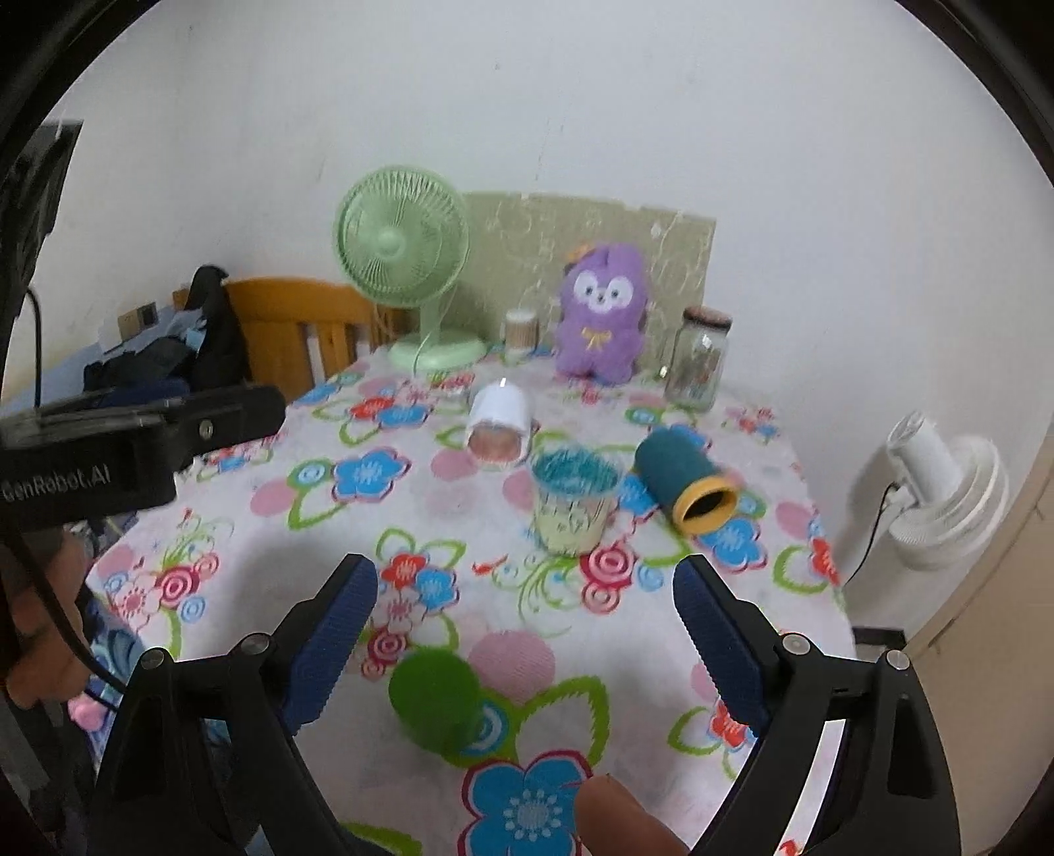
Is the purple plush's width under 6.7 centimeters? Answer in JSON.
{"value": false}
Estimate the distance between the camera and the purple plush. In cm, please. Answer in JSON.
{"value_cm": 57.5}
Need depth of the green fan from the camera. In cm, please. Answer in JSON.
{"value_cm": 47.8}
